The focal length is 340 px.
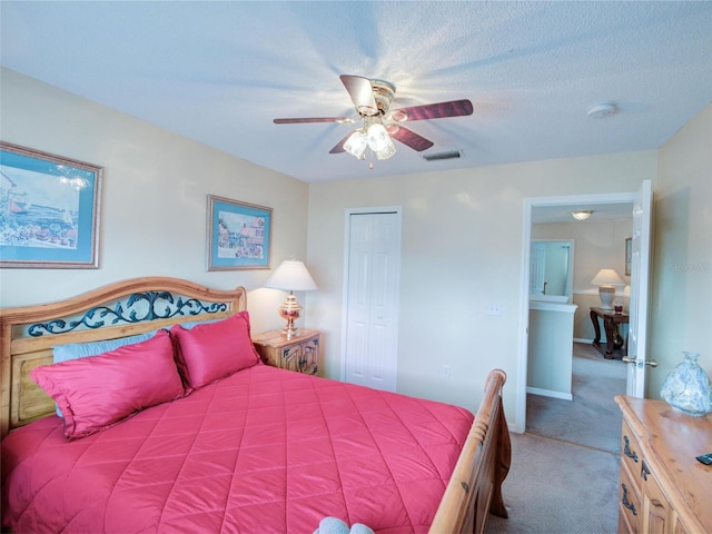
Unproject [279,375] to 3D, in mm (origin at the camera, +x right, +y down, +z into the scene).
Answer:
(-559, 795, 2471)

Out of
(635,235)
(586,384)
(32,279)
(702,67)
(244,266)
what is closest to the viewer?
(702,67)

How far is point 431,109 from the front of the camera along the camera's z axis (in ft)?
5.04

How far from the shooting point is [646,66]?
1.58 metres

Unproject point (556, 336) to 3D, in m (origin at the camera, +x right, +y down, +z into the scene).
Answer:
(2.41, 0.83, 4.04)

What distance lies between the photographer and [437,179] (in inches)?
136

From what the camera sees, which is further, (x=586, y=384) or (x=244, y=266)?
(x=586, y=384)

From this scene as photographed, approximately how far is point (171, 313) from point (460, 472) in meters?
2.28

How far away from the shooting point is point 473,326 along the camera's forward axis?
3295 millimetres

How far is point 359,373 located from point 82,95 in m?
3.40

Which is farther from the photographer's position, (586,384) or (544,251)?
(544,251)

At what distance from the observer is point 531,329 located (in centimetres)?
420

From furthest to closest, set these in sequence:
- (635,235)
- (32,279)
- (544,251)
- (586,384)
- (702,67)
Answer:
(544,251)
(586,384)
(635,235)
(32,279)
(702,67)

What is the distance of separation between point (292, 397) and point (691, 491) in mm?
1788

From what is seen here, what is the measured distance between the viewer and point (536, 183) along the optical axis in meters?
3.05

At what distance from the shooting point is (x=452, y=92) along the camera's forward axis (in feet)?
6.15

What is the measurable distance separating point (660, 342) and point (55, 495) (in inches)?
141

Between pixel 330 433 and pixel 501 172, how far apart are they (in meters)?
2.73

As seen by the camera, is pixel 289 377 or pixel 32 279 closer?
pixel 32 279

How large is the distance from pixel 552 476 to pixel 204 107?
3523 millimetres

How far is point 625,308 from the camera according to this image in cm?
601

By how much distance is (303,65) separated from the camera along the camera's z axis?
1.64 meters

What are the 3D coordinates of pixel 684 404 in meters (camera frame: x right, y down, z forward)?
(1.47, 0.61, 1.50)
